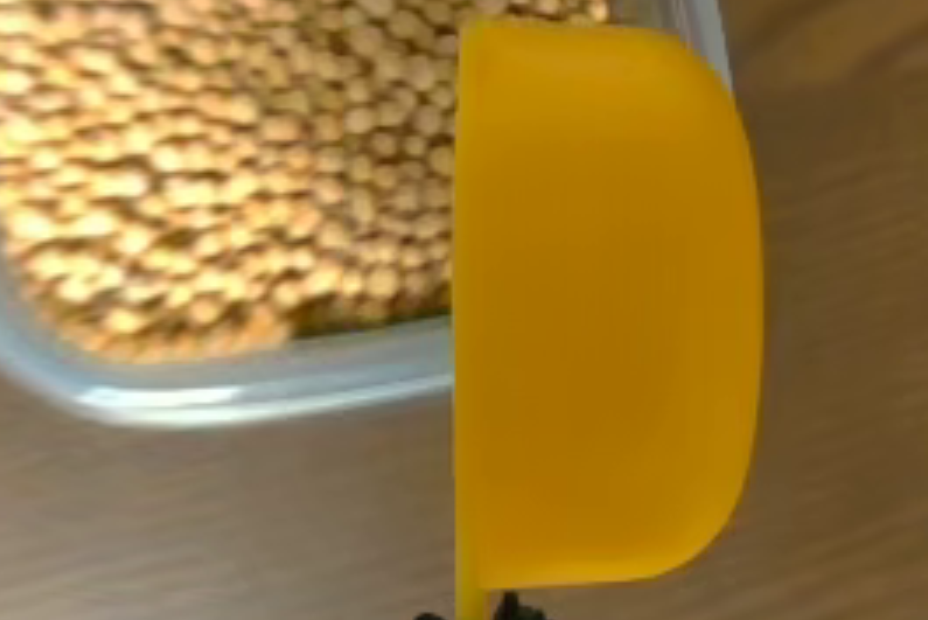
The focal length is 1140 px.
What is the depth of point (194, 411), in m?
0.22
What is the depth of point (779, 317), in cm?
30.8
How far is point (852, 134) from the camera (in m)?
0.32
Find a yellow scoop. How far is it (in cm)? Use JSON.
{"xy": [607, 194], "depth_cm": 9.7}
